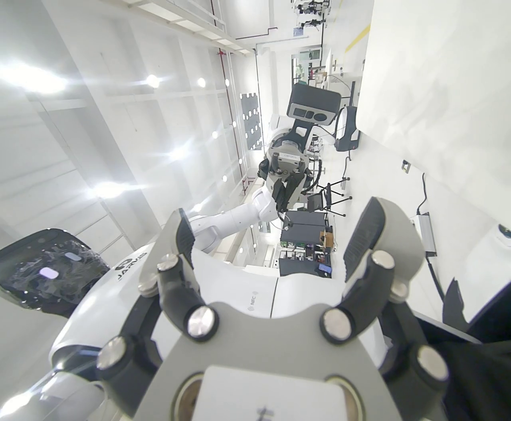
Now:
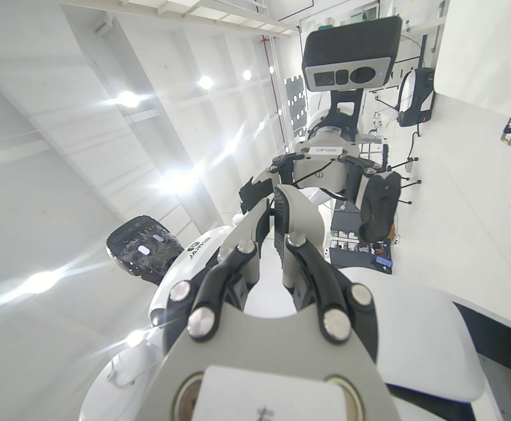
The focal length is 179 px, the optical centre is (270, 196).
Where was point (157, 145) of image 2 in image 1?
[79, 142]
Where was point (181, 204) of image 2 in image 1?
[108, 214]
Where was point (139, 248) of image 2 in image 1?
[42, 270]
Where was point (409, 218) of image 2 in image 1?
[344, 228]
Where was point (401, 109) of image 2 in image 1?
[337, 137]
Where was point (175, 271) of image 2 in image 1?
[94, 296]
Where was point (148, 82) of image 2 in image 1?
[74, 67]
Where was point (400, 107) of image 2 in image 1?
[336, 134]
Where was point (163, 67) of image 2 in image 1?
[98, 54]
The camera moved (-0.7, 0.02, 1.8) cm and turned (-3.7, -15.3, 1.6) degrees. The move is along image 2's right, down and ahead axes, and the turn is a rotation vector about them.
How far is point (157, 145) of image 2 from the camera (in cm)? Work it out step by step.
Same point in image 1: (79, 142)
Lens distortion: small
Without the rotation = (79, 142) rotated by (3.7, 15.3, -1.6) degrees = (157, 145)
Shift in x = 157 - 157 = 0 px, too small to triangulate
Estimated depth ≈ 457.2 cm
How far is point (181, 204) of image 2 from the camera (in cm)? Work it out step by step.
Same point in image 1: (108, 214)
Lens distortion: small
Without the rotation = (108, 214) rotated by (3.7, 15.3, -1.6) degrees = (180, 203)
Shift in x = 180 - 181 = -1 px, too small to triangulate
Estimated depth ≈ 510.7 cm
